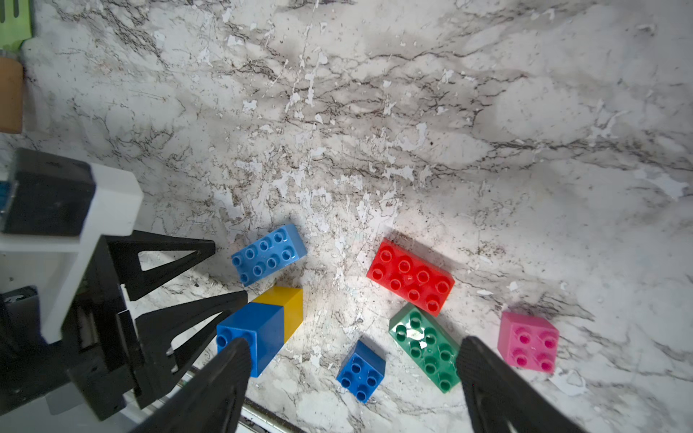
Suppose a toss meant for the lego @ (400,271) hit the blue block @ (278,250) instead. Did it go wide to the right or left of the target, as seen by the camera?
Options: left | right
left
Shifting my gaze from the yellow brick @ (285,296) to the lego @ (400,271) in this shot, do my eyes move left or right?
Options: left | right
right
